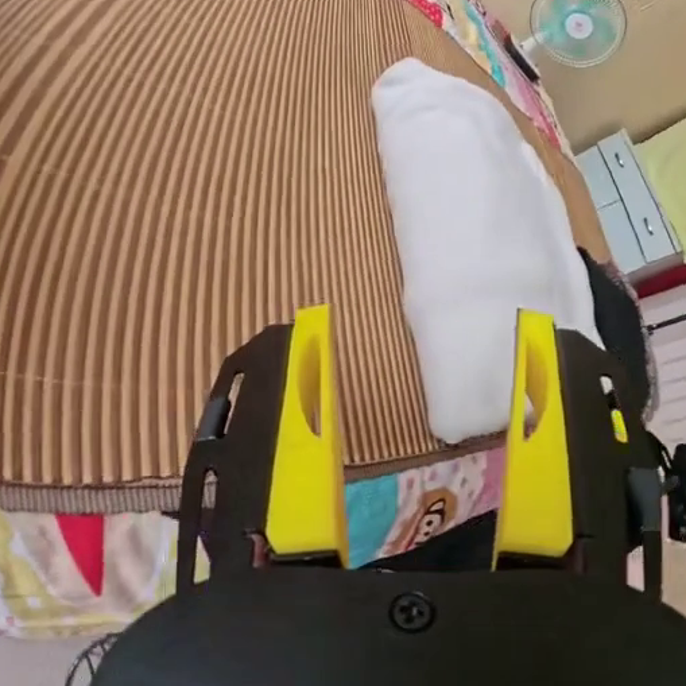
(1) Taking 4 inches as the threshold, is the surface at (x=518, y=506) beyond it from the camera? Return a boolean.
Solution: False
(2) What's the distance to the surface at (x=396, y=644) from the camera position in inches? Number only.
Solution: 2
(3) closest to cam between the surface at (x=387, y=267) and the surface at (x=127, y=309)?
Solution: surface at (x=127, y=309)
